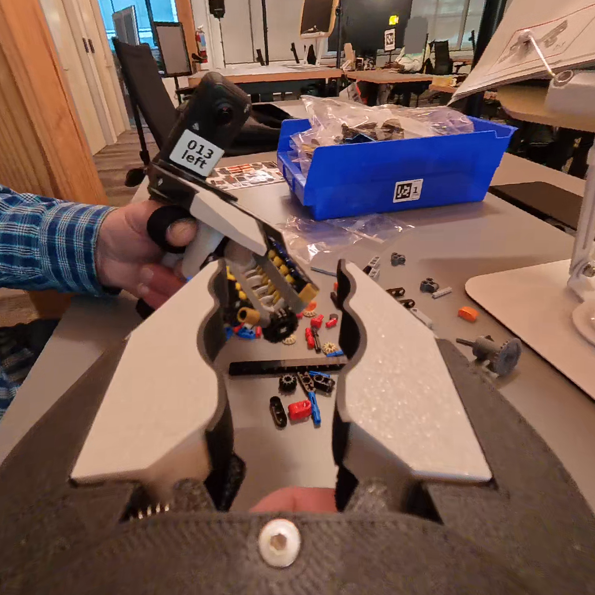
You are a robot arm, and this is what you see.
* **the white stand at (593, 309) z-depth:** 31 centimetres.
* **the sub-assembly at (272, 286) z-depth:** 20 centimetres.
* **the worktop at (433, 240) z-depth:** 45 centimetres.
